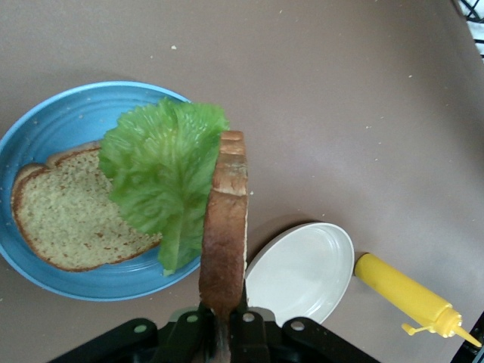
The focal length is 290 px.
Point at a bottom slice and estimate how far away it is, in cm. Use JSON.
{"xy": [72, 215], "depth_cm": 23.9}
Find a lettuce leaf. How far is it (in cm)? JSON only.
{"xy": [162, 178], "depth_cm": 20.1}
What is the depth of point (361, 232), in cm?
48.7
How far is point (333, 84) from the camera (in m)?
0.353
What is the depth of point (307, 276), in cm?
44.8
